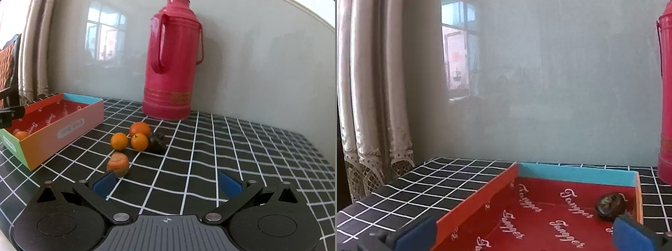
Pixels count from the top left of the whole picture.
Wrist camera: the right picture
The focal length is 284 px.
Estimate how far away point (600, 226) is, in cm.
32.2
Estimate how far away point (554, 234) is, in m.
0.312
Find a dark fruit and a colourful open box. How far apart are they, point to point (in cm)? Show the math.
Dark fruit: at (610, 206), depth ≈ 32.8 cm
Colourful open box: at (639, 196), depth ≈ 26.8 cm
Gap in the image plane ≈ 2.4 cm
Depth gap = 32.8 − 26.8 = 6.0 cm
Straight-line distance = √(gap in the image plane² + depth gap²) = √(2.4² + 6.0²) = 6.5 cm
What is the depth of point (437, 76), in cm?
65.6
